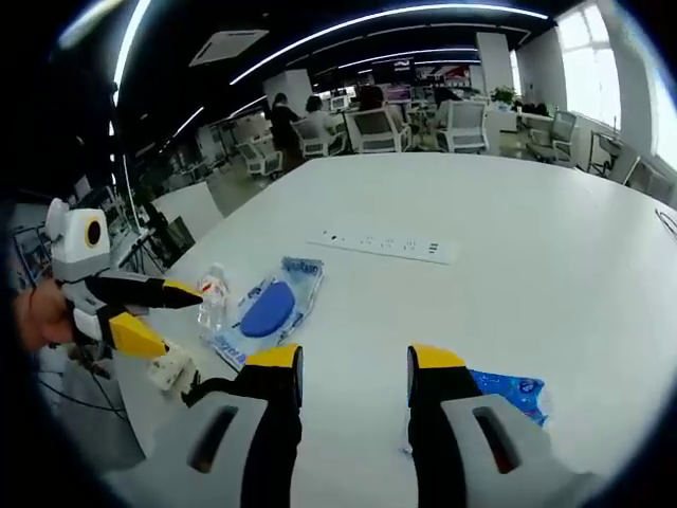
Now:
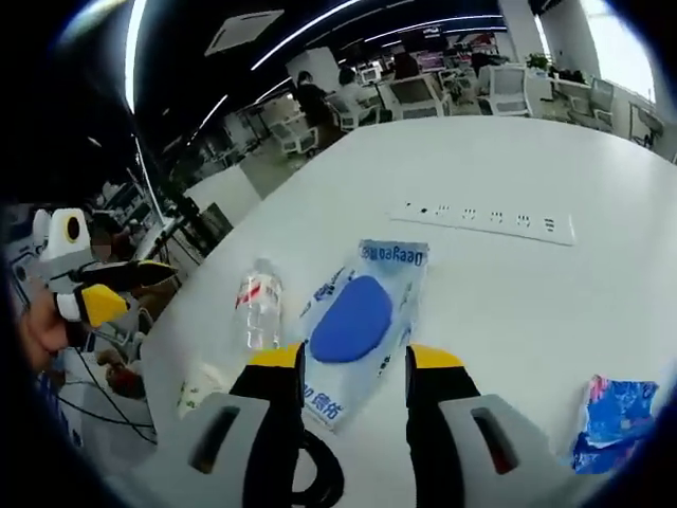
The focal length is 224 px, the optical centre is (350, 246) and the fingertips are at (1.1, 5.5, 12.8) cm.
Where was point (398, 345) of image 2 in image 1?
[291, 326]
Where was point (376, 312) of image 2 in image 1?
[283, 306]
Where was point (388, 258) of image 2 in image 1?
[296, 270]
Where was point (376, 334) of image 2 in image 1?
[280, 319]
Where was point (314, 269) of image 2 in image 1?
[251, 275]
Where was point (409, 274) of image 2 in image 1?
[308, 281]
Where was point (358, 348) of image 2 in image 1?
[268, 327]
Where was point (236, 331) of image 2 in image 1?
[190, 313]
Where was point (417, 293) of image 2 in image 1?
[309, 293]
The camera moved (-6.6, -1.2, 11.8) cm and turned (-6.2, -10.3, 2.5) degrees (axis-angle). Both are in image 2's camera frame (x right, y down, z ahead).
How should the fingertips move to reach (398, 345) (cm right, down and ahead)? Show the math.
In image 1: (291, 326)
Lens distortion: too large to triangulate
Depth by eye ≈ 18.6 cm
Right of the camera ≈ 4.4 cm
Down from the camera ≈ 9.0 cm
From the fingertips = (right, down, depth) − fingertips = (4.4, 9.0, 18.6) − (1.1, 5.5, 12.8) = (3.3, 3.5, 5.8) cm
Is that point where the fingertips would close? no
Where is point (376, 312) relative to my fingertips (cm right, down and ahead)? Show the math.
In image 1: (283, 306)
Lens distortion: too large to triangulate
Depth by eye ≈ 22.4 cm
Right of the camera ≈ 2.7 cm
Down from the camera ≈ 6.9 cm
From the fingertips = (right, down, depth) − fingertips = (2.7, 6.9, 22.4) − (1.1, 5.5, 12.8) = (1.6, 1.4, 9.6) cm
Is that point where the fingertips would close? no
